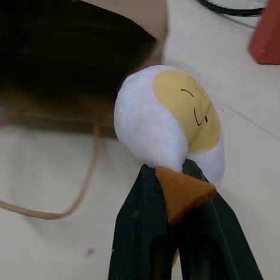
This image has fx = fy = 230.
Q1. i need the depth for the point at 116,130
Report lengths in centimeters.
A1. roughly 10.5 cm

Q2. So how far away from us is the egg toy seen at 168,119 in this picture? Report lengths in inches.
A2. roughly 3.5 in

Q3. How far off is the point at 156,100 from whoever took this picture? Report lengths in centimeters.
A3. roughly 9.3 cm

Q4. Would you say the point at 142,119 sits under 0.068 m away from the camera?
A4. no

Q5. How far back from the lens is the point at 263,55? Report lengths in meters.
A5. roughly 0.348 m

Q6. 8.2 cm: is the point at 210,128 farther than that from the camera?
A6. yes

